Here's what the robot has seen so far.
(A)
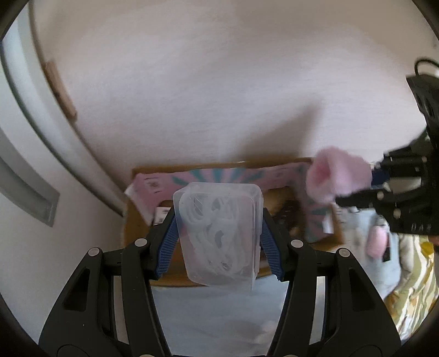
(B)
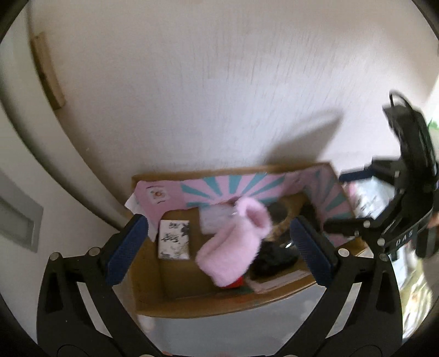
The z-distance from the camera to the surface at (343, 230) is 12.2 cm.
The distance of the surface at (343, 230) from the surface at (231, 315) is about 21.8 cm.
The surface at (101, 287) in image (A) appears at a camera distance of 4.9 cm.
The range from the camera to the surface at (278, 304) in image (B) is 22.1 cm.
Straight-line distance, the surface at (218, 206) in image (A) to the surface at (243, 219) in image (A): 1.8 cm.
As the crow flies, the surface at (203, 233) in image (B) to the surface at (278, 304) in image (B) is 18.9 cm.
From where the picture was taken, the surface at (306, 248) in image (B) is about 8.4 cm away.
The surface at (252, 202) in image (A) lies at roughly 10.1 cm from the camera.
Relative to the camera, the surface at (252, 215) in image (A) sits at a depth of 10.2 cm.
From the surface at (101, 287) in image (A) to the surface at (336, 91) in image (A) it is 29.3 cm.
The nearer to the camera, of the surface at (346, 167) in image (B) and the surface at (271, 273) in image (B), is the surface at (271, 273) in image (B).
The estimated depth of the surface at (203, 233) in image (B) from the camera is 25.3 cm.
